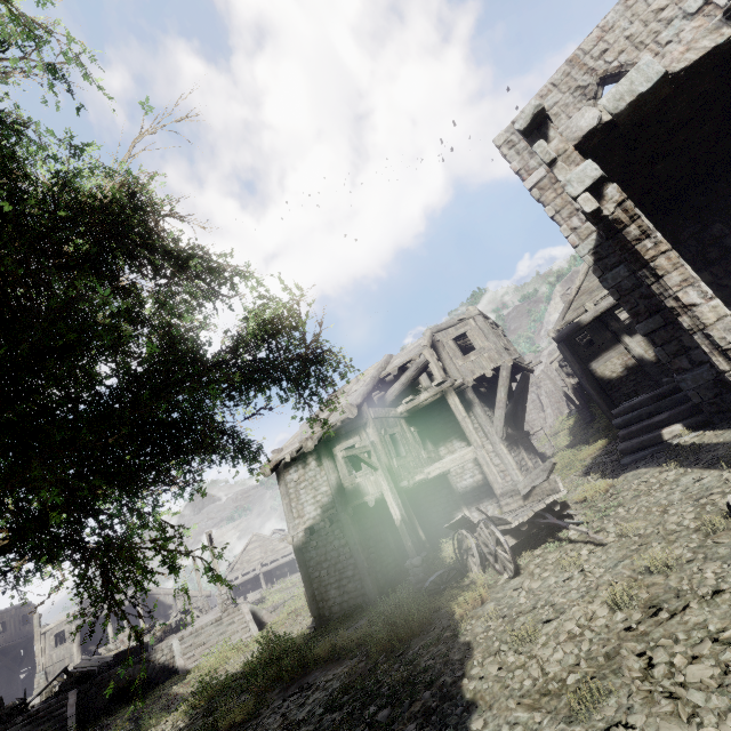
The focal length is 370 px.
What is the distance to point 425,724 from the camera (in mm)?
4457

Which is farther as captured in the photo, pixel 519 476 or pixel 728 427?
pixel 519 476

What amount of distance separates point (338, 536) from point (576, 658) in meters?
10.2

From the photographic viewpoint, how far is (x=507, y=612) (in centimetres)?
607

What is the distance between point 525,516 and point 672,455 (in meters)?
4.36

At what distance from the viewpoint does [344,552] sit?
42.6ft

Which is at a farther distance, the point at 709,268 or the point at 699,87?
the point at 709,268

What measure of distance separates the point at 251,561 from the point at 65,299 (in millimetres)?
47608

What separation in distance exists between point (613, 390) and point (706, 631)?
19.4 meters

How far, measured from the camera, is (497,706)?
4.09m

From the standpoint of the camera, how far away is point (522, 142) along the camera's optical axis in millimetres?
12188

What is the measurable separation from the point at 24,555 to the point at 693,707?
6704mm

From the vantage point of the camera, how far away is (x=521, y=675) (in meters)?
4.37

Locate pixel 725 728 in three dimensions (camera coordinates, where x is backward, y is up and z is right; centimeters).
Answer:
(-260, -258, 256)

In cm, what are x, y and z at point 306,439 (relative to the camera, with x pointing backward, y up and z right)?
(-1368, -276, -220)

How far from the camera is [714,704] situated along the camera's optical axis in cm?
281

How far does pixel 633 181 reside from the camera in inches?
308

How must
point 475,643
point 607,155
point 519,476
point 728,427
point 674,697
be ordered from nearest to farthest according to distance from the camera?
point 674,697 < point 475,643 < point 607,155 < point 728,427 < point 519,476

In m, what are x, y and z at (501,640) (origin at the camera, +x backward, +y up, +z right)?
(-5.35, -4.02, 2.00)

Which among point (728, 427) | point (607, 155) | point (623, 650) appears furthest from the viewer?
point (728, 427)

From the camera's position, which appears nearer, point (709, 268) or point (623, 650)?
point (623, 650)

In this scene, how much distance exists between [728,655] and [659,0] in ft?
47.1

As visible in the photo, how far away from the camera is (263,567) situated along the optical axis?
4112 cm
